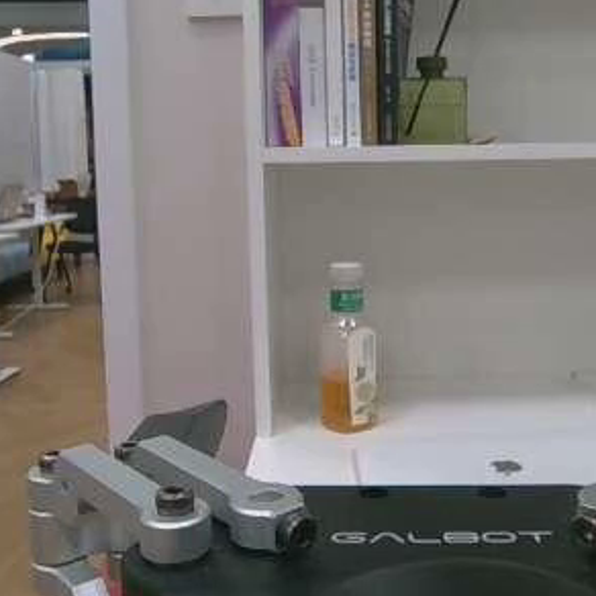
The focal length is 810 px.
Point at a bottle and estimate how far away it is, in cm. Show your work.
Location: (345, 337)
Edge pixels: (349, 262), (349, 431)
Size in pixels = 431 - 262 = 169 px
Physical size: about 20.3 cm
Depth = focal length * physical size / size in pixels = 810 * 20.3 / 169 = 97.3 cm
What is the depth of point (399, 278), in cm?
118.8
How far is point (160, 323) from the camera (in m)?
1.186
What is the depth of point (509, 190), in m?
1.183
